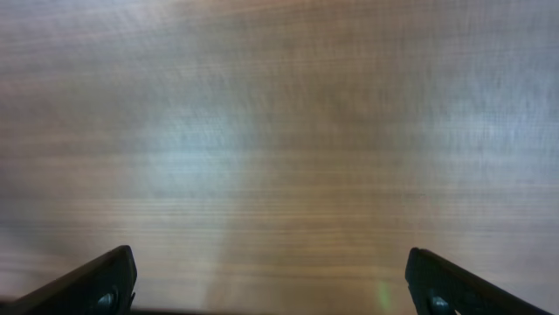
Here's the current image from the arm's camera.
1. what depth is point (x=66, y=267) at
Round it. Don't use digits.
Thirty-four centimetres.
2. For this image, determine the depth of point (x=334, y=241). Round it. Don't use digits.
Twenty-four centimetres.
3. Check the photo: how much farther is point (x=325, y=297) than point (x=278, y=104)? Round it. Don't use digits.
Fourteen centimetres.
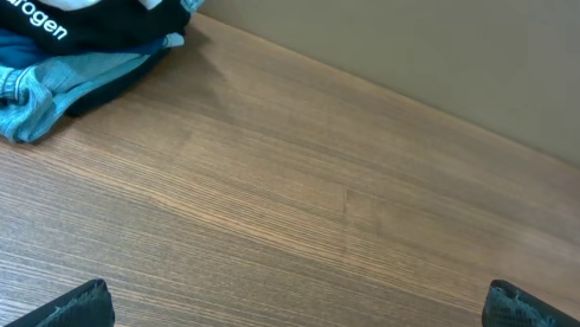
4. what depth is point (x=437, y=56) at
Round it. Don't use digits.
Fifty-seven centimetres.
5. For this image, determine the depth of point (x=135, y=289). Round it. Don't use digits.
Twenty-five centimetres.
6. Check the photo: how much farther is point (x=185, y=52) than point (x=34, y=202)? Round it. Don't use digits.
Twenty-two centimetres.
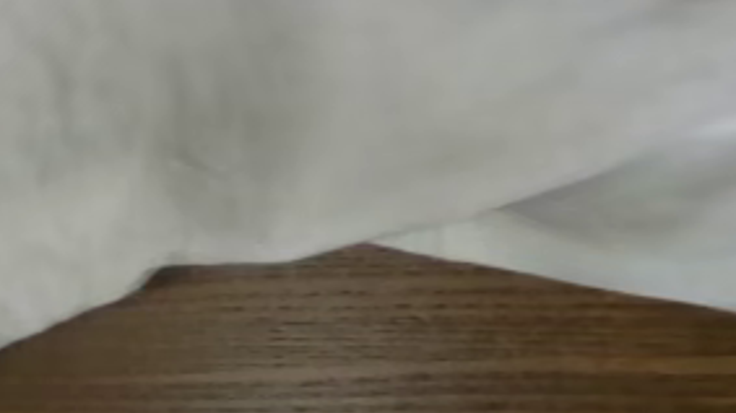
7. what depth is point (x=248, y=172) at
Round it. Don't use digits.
Seventeen centimetres.
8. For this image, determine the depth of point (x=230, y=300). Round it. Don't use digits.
Nineteen centimetres.
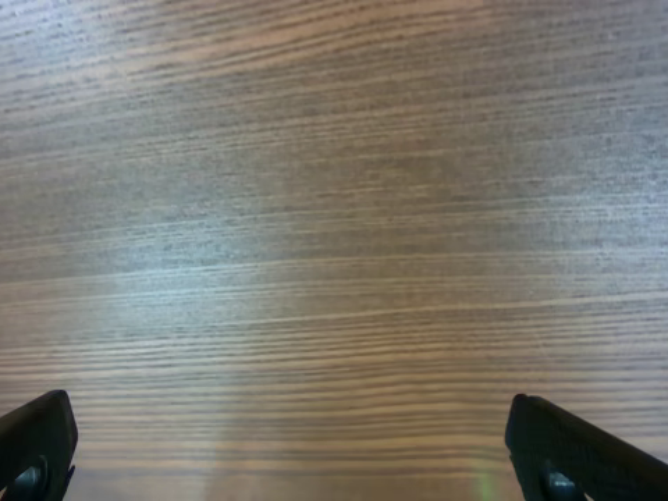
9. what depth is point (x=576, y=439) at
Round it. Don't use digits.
Eight centimetres.
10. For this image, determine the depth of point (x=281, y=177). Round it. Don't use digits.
Eighteen centimetres.
